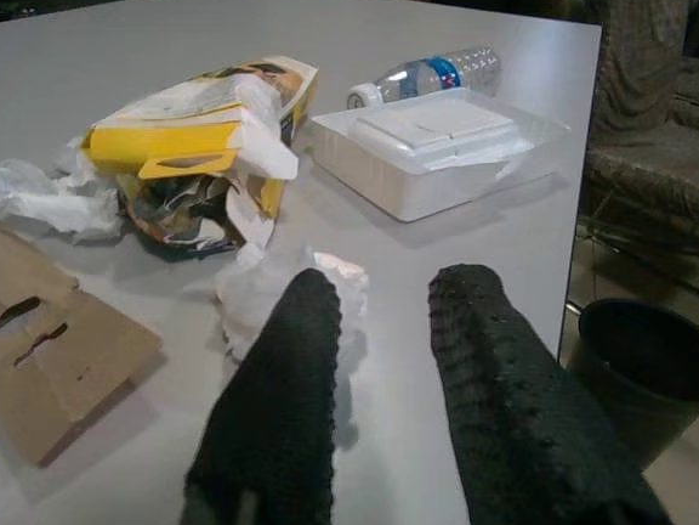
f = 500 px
Give me the depth of the point at (608, 105). Tell me briefly.
Roughly 102.8 cm.
please estimate depth for the crumpled tissue near (254, 294)
Tell me briefly.
Depth: 17.5 cm.
The point at (455, 225) and the point at (0, 490): which one is nearer to the camera? Tell me briefly.
Going with the point at (0, 490).
Check whether the distance from the camera to the point at (396, 433) is below 30 cm. Return a boolean.
True
In this picture, how far from the camera is the point at (137, 156)? Tell me briefly.
23.0 cm or so.
At what distance from the camera does the point at (674, 317) appear? Tell me briefly.
About 87.6 cm from the camera.
